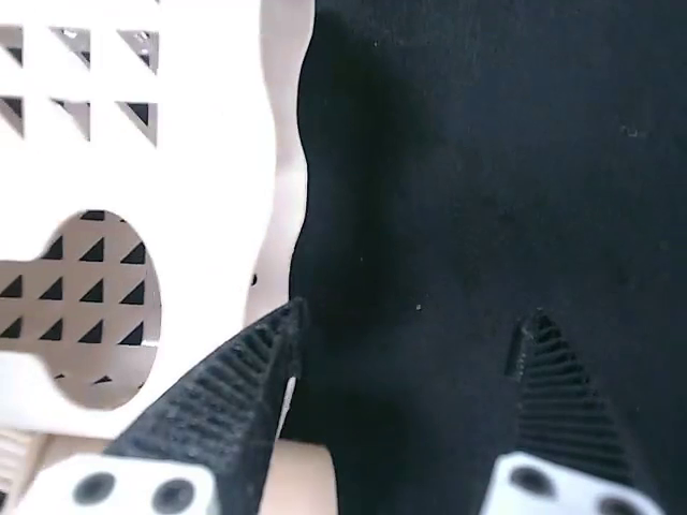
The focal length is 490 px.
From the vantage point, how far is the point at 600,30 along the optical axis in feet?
0.57

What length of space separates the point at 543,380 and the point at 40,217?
124 mm

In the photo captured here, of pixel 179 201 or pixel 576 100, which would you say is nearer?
pixel 179 201

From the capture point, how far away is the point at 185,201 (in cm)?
11.9

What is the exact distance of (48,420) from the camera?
0.414 ft

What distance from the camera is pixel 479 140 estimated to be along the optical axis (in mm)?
178

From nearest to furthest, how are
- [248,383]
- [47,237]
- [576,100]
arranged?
[248,383]
[47,237]
[576,100]

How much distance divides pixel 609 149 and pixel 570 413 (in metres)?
0.12

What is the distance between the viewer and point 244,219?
117 mm

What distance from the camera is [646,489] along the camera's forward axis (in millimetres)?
75

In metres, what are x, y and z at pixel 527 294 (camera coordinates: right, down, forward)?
(0.071, 0.016, 0.182)

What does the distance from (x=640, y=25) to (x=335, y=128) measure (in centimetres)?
11.4

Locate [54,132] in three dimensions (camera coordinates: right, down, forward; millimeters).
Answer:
(-70, -29, 120)

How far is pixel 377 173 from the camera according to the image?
180 mm

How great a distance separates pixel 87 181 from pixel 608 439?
0.12 m

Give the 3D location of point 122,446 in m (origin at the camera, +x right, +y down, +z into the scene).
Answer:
(-0.037, 0.034, 0.083)

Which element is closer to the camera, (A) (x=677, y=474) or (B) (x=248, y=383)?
(B) (x=248, y=383)

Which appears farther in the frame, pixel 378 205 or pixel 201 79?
pixel 378 205

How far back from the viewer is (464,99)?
17.7 cm

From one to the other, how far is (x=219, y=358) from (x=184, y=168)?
0.05m

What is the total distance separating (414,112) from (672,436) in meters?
0.16

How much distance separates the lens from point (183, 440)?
0.09m

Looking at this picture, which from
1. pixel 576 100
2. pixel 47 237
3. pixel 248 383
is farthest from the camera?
pixel 576 100
